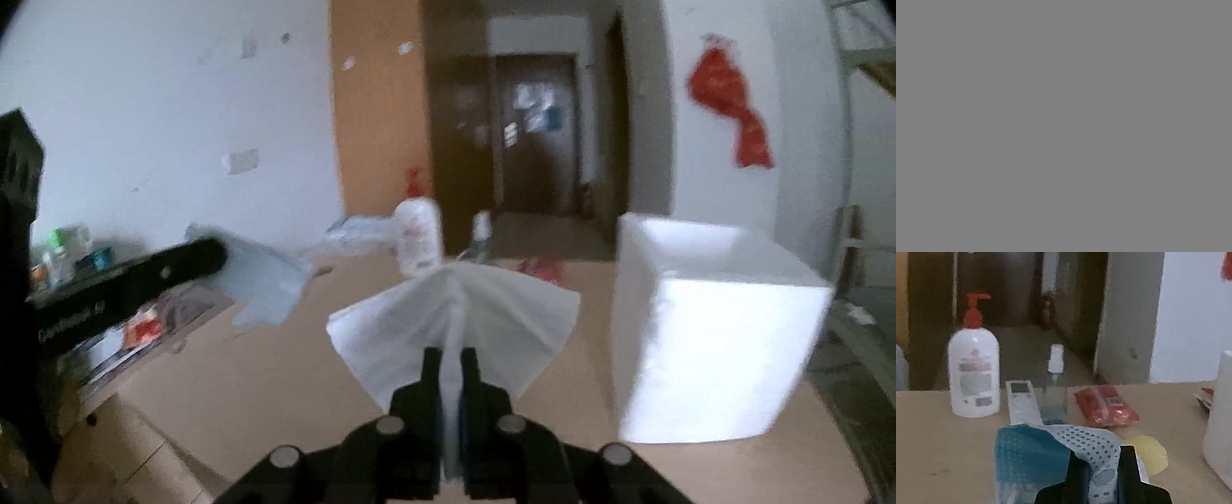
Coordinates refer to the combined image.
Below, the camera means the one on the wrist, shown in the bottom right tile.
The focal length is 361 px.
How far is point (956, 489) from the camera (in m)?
0.387
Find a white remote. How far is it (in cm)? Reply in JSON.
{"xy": [1021, 399], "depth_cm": 60.2}
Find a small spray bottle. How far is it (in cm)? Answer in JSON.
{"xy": [1056, 378], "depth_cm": 54.5}
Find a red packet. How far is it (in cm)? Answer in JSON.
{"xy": [1105, 406], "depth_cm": 56.7}
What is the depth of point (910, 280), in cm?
158.7
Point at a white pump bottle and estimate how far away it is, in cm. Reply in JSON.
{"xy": [974, 375], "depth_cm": 53.2}
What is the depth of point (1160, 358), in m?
1.951
